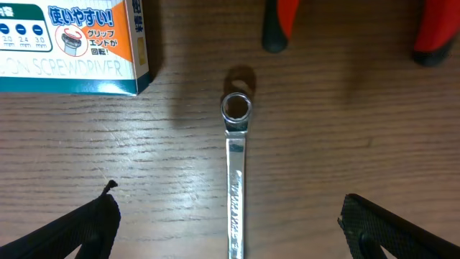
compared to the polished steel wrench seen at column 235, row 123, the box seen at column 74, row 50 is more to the left in this shot.
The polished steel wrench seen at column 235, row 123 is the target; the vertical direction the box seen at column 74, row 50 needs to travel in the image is down.
